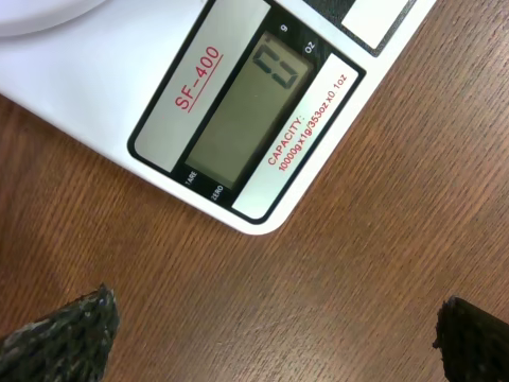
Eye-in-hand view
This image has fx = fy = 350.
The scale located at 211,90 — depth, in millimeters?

Roughly 115 mm.

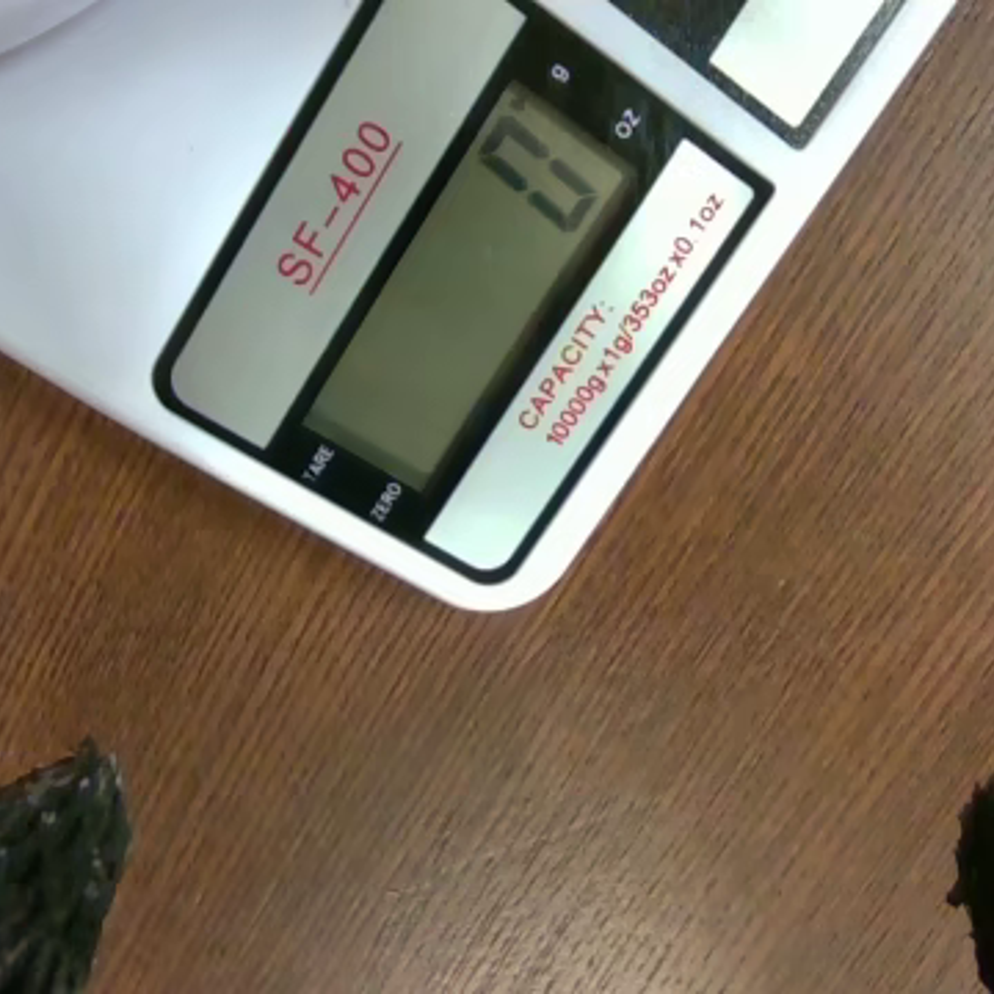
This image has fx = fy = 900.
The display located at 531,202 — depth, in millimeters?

Roughly 117 mm.

